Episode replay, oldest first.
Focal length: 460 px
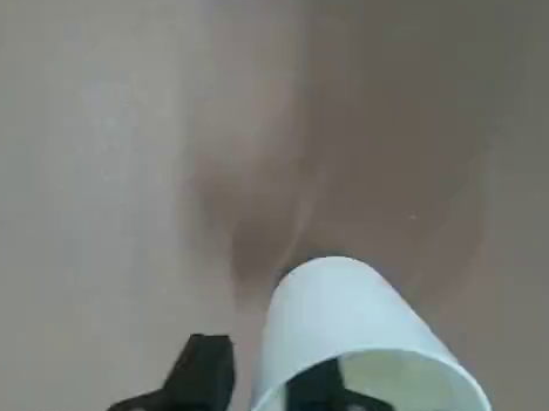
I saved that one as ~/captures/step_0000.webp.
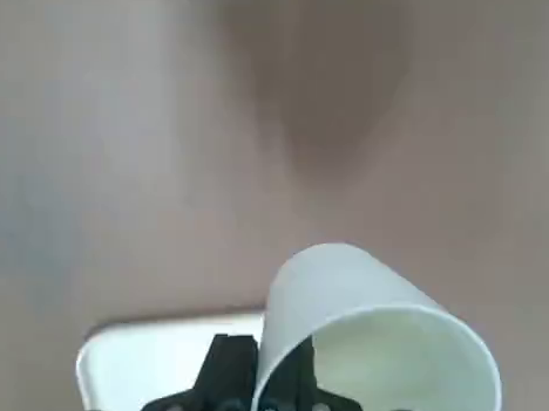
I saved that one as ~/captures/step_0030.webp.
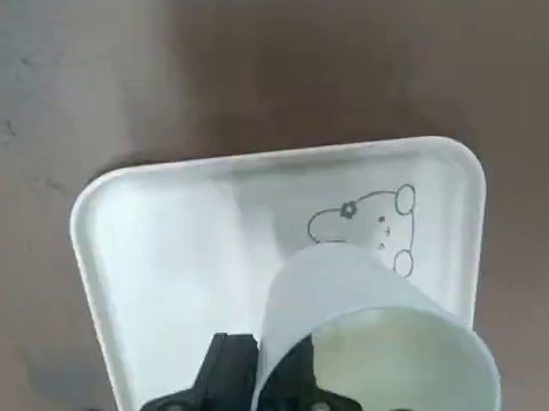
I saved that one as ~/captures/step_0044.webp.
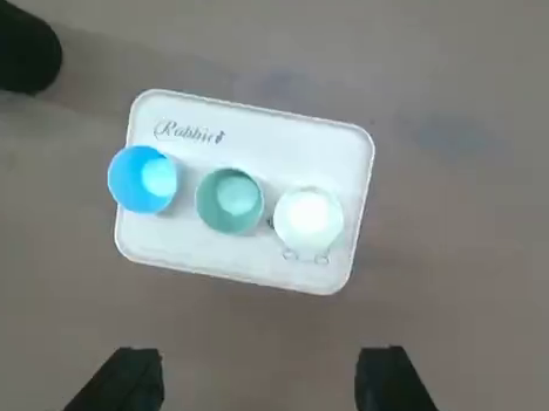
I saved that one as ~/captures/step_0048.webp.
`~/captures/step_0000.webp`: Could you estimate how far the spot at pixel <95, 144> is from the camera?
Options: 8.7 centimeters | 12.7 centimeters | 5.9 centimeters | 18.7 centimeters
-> 18.7 centimeters
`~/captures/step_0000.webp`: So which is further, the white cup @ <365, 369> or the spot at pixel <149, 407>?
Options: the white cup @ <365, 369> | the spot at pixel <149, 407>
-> the white cup @ <365, 369>
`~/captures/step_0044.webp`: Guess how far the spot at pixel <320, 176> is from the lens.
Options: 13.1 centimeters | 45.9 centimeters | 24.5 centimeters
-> 24.5 centimeters
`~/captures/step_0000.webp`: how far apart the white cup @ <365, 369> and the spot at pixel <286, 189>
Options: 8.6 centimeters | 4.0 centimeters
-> 8.6 centimeters
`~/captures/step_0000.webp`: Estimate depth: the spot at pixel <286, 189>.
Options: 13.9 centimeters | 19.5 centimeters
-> 19.5 centimeters
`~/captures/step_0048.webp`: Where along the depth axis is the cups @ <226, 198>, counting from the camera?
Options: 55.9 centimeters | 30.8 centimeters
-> 55.9 centimeters
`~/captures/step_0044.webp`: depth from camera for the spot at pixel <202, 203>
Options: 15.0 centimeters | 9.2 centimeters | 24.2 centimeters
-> 24.2 centimeters
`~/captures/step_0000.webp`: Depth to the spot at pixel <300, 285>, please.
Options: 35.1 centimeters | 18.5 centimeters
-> 18.5 centimeters
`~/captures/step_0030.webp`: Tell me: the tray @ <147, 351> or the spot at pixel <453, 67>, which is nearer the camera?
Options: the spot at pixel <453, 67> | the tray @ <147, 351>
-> the spot at pixel <453, 67>
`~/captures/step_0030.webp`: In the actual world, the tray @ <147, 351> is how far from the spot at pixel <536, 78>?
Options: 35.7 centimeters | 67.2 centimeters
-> 35.7 centimeters
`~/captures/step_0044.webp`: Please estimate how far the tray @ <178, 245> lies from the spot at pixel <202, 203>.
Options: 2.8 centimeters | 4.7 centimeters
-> 2.8 centimeters
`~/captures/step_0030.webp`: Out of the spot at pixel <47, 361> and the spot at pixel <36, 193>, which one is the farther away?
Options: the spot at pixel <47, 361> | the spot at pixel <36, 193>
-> the spot at pixel <47, 361>
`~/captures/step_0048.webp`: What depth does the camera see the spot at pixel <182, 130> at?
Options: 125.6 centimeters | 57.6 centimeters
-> 57.6 centimeters
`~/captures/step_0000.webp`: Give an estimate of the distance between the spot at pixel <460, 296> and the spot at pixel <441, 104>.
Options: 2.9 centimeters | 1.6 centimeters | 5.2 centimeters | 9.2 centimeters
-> 9.2 centimeters
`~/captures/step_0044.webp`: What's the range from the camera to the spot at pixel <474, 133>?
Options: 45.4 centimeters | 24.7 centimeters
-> 24.7 centimeters
